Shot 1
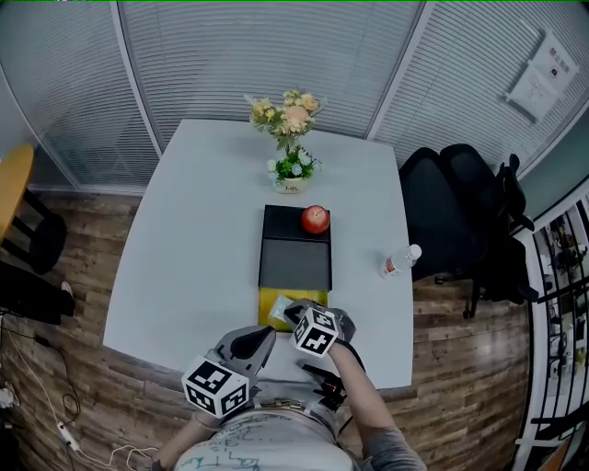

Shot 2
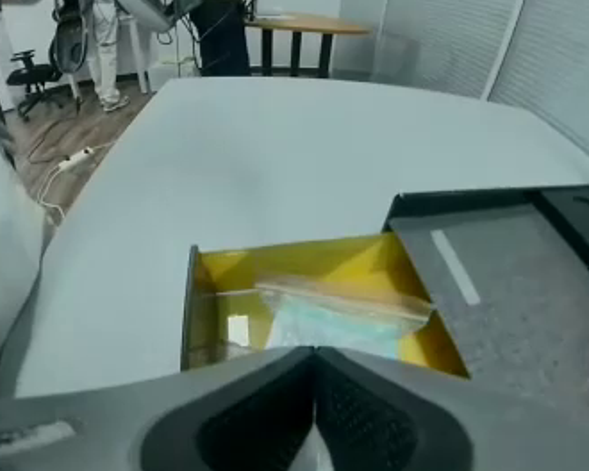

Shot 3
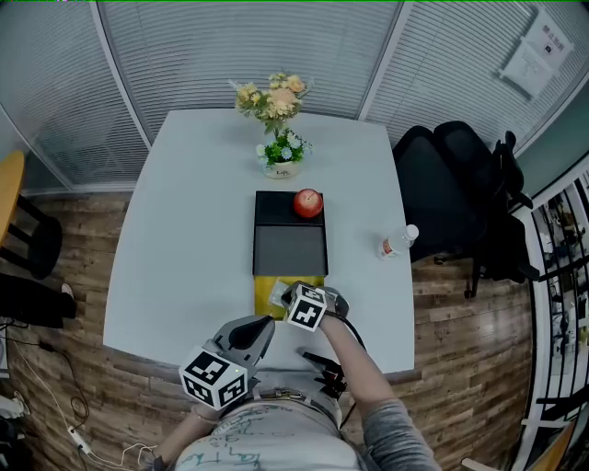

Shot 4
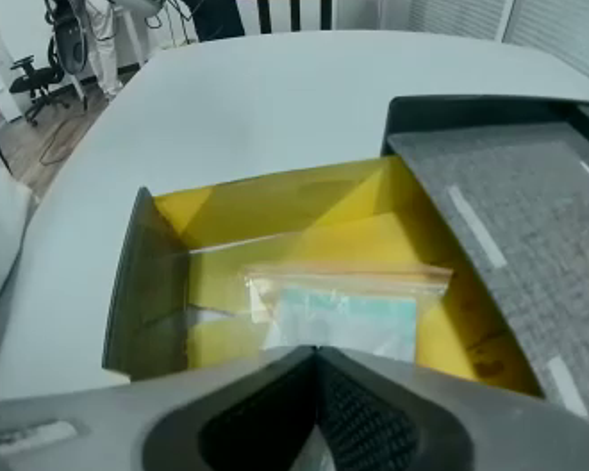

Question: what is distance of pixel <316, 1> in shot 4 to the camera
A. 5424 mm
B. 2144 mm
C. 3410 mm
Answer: B.

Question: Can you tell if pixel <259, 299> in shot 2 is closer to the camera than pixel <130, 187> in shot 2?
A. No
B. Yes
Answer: B.

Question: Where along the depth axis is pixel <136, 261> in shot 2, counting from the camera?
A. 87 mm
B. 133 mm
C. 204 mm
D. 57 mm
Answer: C.

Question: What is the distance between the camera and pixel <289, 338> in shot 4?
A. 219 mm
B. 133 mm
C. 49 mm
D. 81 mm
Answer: B.

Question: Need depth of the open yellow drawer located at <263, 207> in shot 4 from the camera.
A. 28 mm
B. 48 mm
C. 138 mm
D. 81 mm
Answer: C.

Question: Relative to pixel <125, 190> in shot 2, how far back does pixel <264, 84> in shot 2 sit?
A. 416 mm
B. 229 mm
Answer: B.

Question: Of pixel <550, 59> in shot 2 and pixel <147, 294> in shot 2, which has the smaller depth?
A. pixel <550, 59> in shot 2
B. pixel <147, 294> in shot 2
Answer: B.

